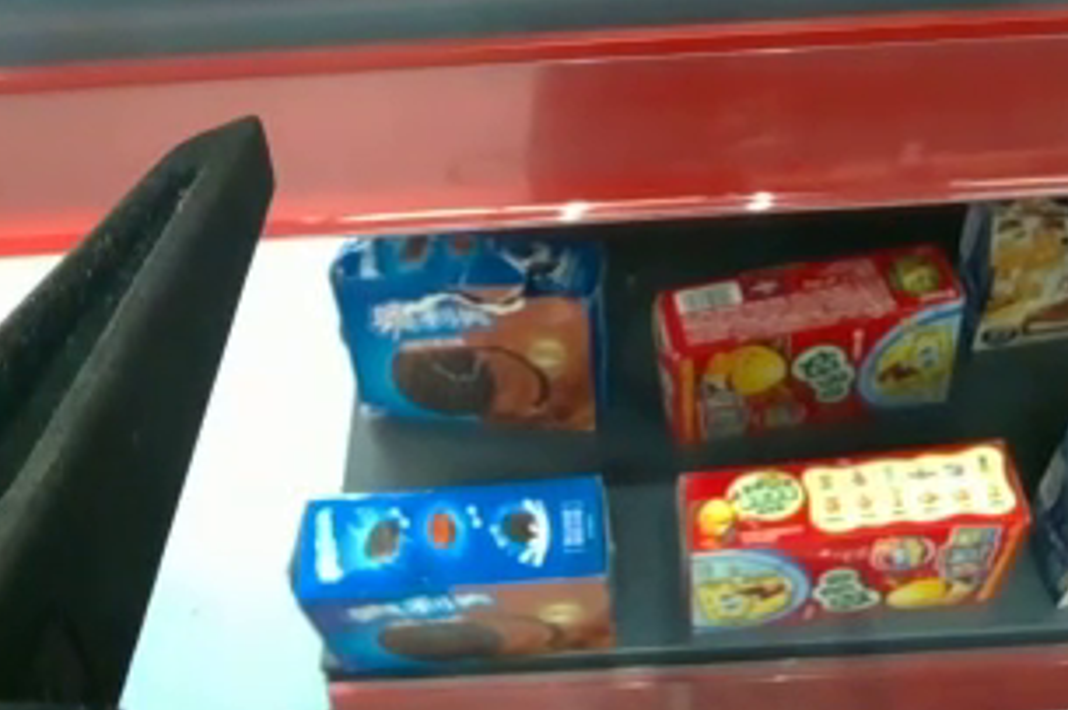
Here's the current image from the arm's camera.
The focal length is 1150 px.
How long would the orange box at x=852, y=533 be if I held it up to a ruler? ~141 mm.
